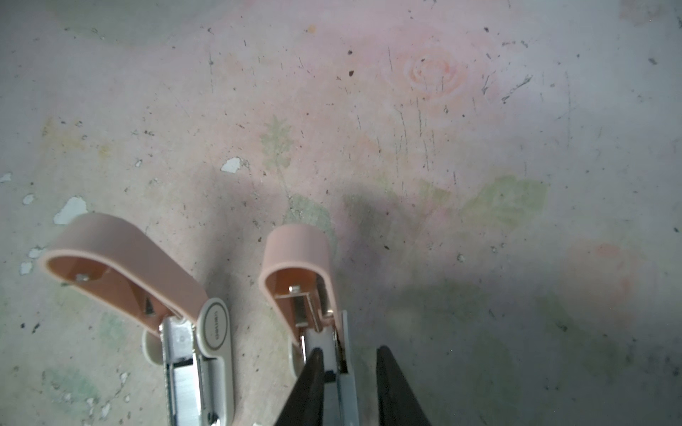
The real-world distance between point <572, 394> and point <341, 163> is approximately 168 millimeters.
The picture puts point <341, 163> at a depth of 149 millimeters.
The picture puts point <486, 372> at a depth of 126 millimeters.
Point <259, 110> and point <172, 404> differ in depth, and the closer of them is point <172, 404>.
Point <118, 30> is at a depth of 172 millimeters.
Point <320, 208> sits 144 millimeters from the camera.
